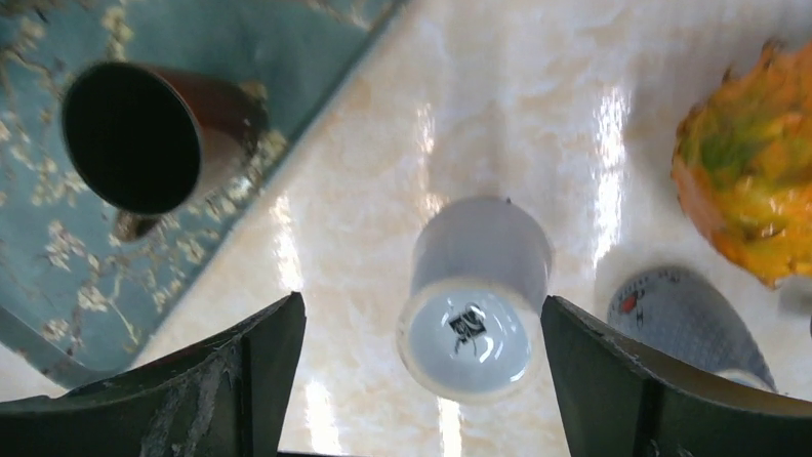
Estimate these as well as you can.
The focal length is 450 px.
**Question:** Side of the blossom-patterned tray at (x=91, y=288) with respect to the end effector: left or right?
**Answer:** left

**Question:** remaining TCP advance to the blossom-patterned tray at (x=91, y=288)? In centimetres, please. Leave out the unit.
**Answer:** 10.8

